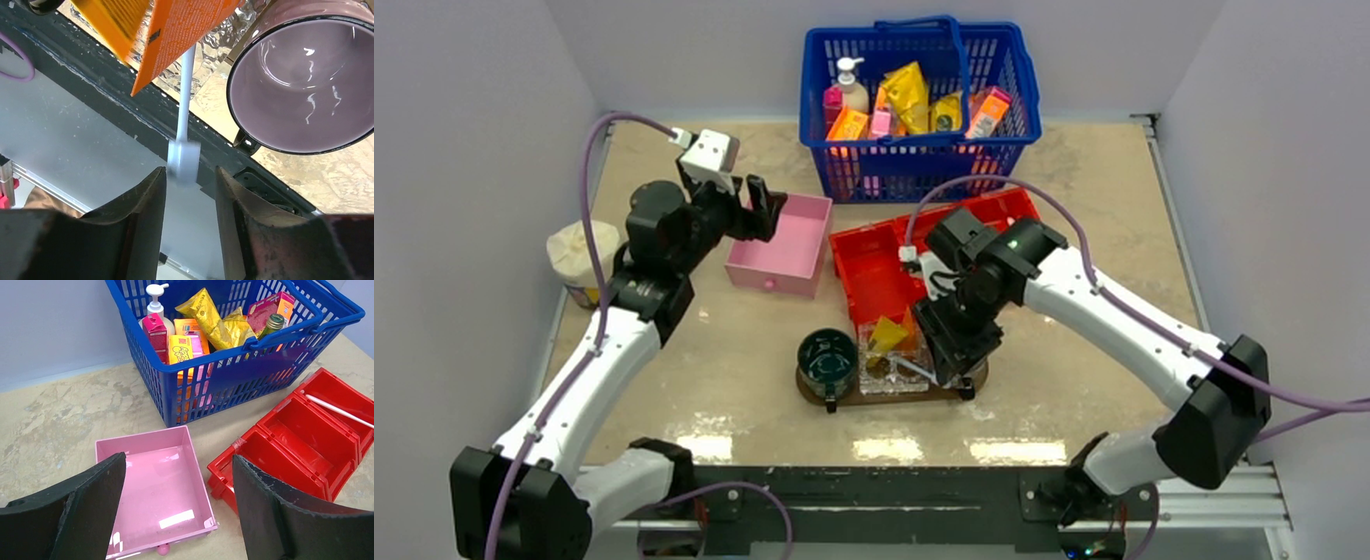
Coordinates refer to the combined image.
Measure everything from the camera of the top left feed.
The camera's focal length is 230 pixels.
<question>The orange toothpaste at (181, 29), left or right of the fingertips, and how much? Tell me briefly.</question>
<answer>0.2 centimeters left or so.</answer>
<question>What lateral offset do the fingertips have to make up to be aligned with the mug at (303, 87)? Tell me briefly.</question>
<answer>About 10.1 centimeters right.</answer>
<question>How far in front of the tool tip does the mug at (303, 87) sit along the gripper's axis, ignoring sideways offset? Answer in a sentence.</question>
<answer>I'd say 8.6 centimeters.</answer>
